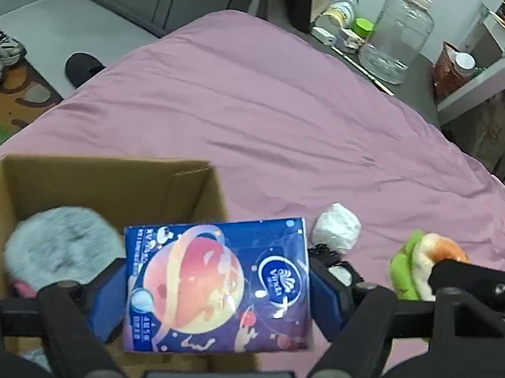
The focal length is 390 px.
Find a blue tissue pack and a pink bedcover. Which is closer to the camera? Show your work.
Blue tissue pack: at (224, 286), depth ≈ 12.7 cm
Pink bedcover: at (296, 133), depth ≈ 48.3 cm
Comparison: 12.7 < 48.3
Closer: blue tissue pack
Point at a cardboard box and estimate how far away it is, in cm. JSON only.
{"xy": [128, 190], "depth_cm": 27.7}
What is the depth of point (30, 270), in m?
0.217
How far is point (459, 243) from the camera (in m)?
0.454
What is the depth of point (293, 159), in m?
0.451
